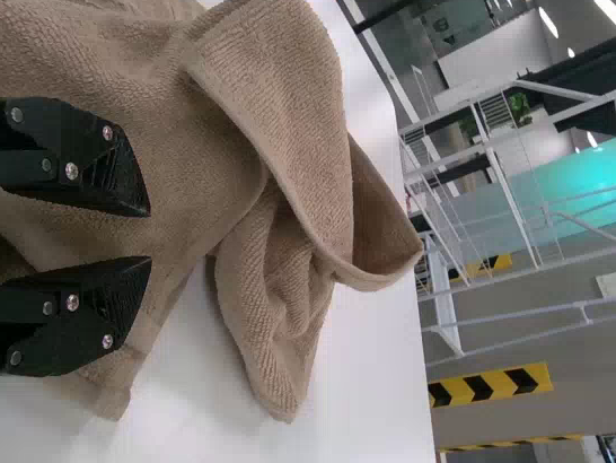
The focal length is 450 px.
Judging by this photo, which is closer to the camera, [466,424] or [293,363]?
[293,363]

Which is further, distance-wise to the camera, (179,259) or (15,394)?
(179,259)

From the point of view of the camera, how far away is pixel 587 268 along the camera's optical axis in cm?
207.5

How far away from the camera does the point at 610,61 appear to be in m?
1.75

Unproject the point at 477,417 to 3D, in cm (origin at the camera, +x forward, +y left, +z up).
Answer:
(223.5, -85.5, -93.9)

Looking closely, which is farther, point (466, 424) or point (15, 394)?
point (466, 424)

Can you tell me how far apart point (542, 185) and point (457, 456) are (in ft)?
6.25

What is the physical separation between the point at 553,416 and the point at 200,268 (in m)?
2.44

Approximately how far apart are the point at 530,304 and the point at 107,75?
90.62 inches

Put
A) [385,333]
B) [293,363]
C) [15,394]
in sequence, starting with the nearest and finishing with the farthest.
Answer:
[15,394] → [293,363] → [385,333]

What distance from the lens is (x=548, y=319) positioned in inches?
80.34

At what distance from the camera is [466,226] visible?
2442 mm

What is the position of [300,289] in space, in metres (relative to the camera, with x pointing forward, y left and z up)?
(0.252, 0.004, -0.033)

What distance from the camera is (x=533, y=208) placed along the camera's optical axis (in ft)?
7.62

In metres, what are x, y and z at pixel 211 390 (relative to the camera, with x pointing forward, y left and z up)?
(0.233, 0.051, -0.084)

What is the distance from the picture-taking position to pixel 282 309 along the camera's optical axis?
0.25 meters

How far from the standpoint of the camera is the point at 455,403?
2090mm

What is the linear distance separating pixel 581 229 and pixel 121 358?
8.091 feet

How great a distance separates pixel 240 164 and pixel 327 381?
7.67 inches

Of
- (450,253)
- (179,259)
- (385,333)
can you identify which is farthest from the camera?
(450,253)

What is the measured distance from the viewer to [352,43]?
2.595 feet

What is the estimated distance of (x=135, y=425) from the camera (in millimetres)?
191

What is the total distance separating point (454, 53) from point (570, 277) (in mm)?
9781
